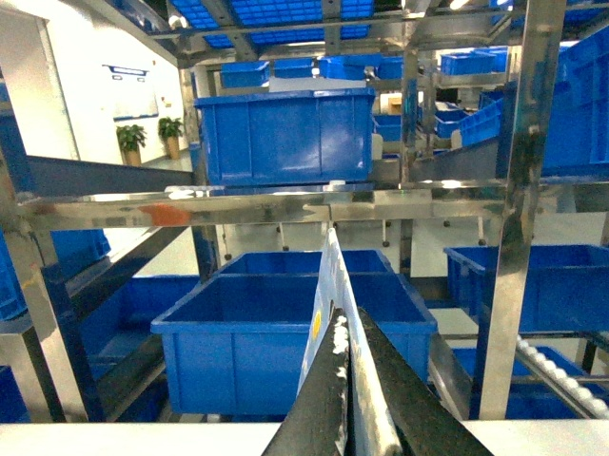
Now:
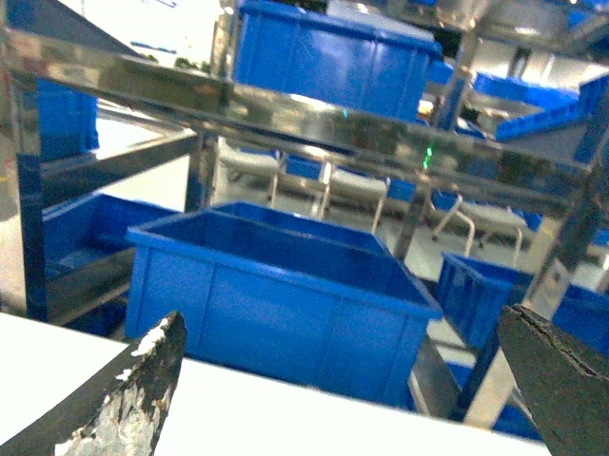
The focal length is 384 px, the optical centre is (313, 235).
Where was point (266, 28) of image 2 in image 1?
[222, 116]
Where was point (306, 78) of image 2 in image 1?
[268, 147]
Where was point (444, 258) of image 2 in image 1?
[448, 255]
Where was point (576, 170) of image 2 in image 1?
[497, 189]
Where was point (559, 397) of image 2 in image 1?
on the gripper
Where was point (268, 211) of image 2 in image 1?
[276, 254]
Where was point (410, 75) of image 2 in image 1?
[355, 119]
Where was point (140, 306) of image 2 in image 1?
[178, 384]
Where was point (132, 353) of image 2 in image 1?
on the gripper
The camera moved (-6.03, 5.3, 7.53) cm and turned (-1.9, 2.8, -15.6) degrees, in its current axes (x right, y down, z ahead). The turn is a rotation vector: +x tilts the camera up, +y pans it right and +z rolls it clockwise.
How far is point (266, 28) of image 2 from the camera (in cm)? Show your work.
In image 1: (222, 116)
Lens distortion: small
Without the rotation = (222, 116) rotated by (1.9, -2.8, 15.6) degrees = (239, 77)
Parallax in y = 77 - 28 = 49 px
Pixels from centre = 77 - 235 = -158 px
Depth = (focal length * move down - pixels from centre * move ahead) / parallax = (384 * 5.3 - (-158) * 7.53) / 49 = (2035.2 - (-1189.74)) / 49 = 3224.94 / 49 = 65.8 cm
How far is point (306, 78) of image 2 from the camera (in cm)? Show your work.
In image 1: (268, 147)
Lens distortion: small
Without the rotation = (268, 147) rotated by (1.9, -2.8, 15.6) degrees = (276, 122)
Parallax in y = 122 - 78 = 44 px
Pixels from centre = 122 - 235 = -113 px
Depth = (focal length * move down - pixels from centre * move ahead) / parallax = (384 * 5.3 - (-113) * 7.53) / 44 = (2035.2 - (-850.89)) / 44 = 2886.09 / 44 = 65.6 cm
